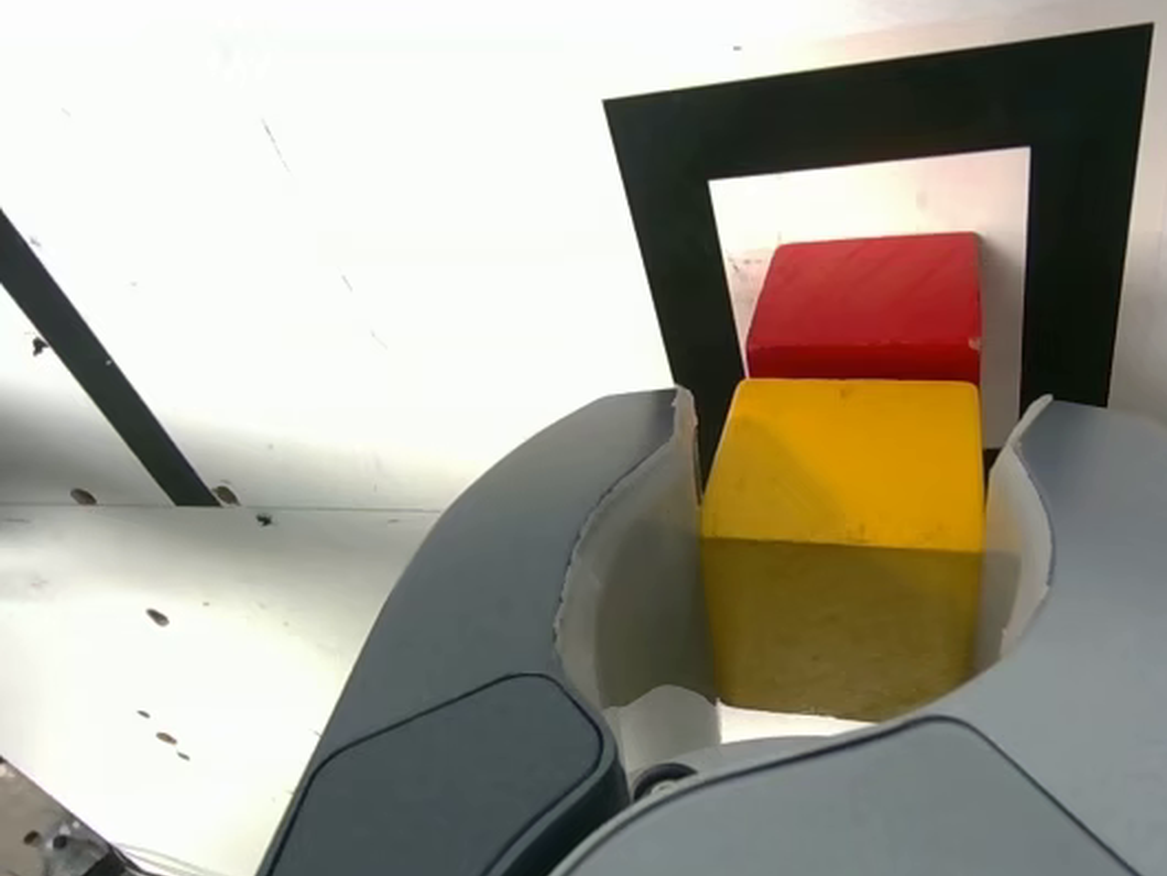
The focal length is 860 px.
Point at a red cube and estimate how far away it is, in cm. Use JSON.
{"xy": [848, 307], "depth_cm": 15.5}
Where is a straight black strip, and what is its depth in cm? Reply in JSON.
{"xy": [104, 388], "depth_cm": 25.9}
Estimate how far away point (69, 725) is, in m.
0.446
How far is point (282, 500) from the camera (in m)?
0.275
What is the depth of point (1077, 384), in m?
0.184
